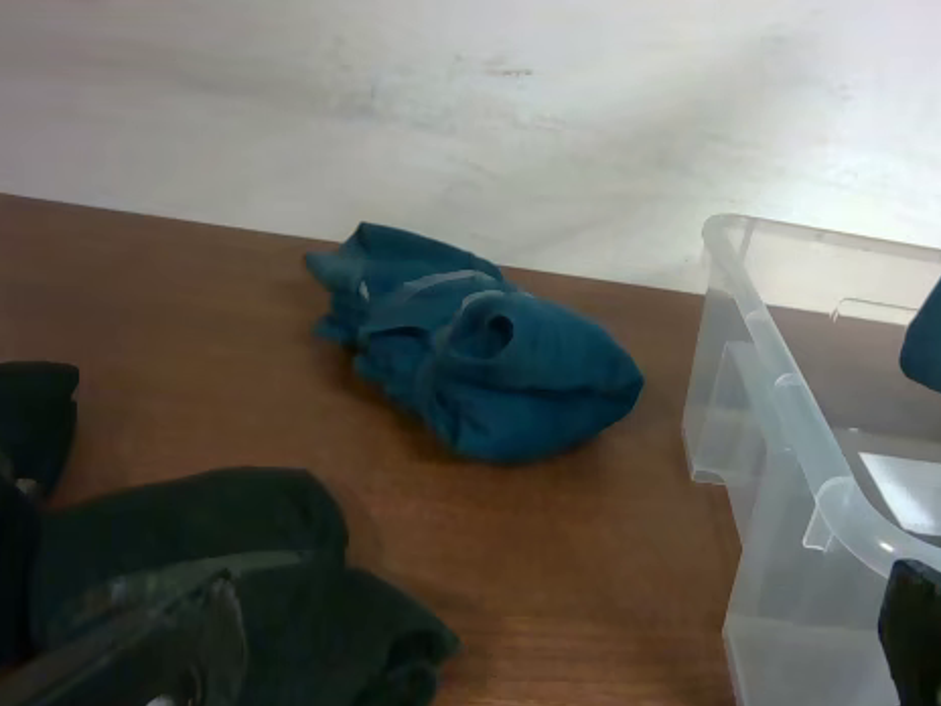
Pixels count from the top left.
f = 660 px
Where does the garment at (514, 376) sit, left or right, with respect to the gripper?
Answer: Left.
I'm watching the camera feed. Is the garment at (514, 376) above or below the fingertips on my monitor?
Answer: Above.
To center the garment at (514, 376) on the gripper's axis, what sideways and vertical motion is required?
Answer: Left: 3.0 centimeters, down: 9.1 centimeters.
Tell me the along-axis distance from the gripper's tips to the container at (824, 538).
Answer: 7.8 centimeters.
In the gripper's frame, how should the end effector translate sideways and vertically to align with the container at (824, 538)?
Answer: Right: 7.4 centimeters, down: 5.6 centimeters.
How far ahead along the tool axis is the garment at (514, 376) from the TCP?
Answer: 25.0 centimeters.
